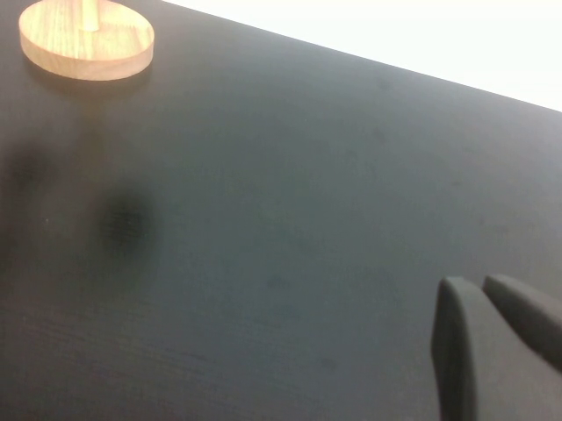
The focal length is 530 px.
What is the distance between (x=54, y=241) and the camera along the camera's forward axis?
10.57 inches

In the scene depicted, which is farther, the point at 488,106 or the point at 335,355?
the point at 488,106

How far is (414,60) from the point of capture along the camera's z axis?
51.6 centimetres

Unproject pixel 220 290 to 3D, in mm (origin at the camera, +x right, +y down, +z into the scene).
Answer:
(-27, 38, 270)

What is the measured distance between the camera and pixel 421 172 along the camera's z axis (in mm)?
386

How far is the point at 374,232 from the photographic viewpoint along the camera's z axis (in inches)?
12.89

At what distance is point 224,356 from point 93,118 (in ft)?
0.617

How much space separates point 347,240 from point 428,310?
6.0 cm

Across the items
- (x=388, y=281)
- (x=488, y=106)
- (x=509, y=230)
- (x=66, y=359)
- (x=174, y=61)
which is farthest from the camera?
(x=488, y=106)

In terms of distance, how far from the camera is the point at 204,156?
342 millimetres

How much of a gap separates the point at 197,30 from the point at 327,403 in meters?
0.351

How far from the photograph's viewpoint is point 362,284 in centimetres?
29.5

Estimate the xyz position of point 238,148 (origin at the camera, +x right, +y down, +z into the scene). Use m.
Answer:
(-0.024, -0.046, 0.356)

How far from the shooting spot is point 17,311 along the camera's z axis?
238 mm

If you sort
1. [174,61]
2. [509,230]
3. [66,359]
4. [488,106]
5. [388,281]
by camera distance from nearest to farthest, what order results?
[66,359] → [388,281] → [509,230] → [174,61] → [488,106]

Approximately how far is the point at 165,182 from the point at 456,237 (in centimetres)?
18.7

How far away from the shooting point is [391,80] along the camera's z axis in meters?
0.483

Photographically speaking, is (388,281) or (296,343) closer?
(296,343)

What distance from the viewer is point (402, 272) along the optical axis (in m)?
0.310

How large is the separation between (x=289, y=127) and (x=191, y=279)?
0.162 meters

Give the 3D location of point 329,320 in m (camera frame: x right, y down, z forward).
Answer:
(0.029, 0.054, 0.272)

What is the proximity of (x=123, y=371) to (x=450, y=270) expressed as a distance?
0.643 feet

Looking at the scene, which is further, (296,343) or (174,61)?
(174,61)
